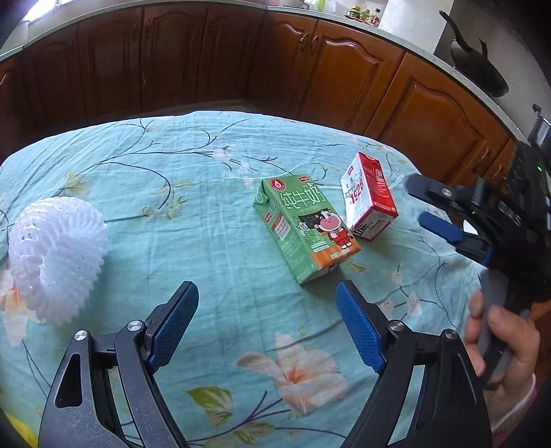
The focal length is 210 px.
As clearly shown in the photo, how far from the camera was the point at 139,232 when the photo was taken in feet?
0.482

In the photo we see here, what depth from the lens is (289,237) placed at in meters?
0.154

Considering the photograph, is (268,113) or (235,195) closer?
(235,195)

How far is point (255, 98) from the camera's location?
121.0 cm

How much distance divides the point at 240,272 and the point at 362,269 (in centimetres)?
10.9

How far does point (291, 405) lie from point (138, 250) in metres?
0.153

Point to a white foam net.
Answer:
(57, 258)

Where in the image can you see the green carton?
(305, 227)

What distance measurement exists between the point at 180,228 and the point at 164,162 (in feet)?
0.283

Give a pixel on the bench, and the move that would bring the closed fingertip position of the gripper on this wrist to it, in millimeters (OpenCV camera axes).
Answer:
(172, 224), offset (-74, -36, 28)

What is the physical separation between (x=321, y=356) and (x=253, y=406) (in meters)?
0.058

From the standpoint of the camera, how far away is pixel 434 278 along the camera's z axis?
189 mm

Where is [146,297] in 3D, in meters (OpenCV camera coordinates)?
(-0.080, 0.048, 0.121)

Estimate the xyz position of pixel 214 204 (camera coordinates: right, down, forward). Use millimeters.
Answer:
(-44, -19, 180)

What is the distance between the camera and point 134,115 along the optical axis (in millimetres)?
958

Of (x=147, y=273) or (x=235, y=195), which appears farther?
(x=235, y=195)

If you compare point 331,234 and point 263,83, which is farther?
point 263,83

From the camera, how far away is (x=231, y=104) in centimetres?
126.9

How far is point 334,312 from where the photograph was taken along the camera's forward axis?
0.480ft

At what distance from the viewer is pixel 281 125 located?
295 millimetres
